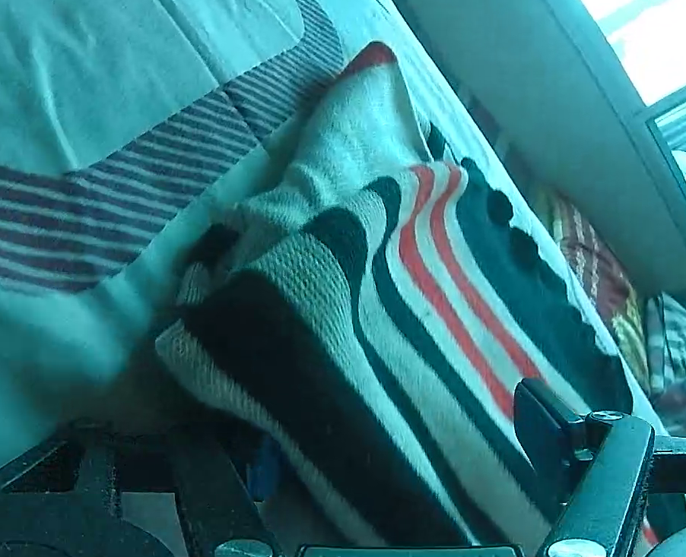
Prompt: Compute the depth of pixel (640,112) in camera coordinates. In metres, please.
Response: About 1.675 m from the camera.

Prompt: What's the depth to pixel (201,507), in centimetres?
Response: Somewhere near 8.0 cm.

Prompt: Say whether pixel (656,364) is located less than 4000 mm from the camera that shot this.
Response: Yes.

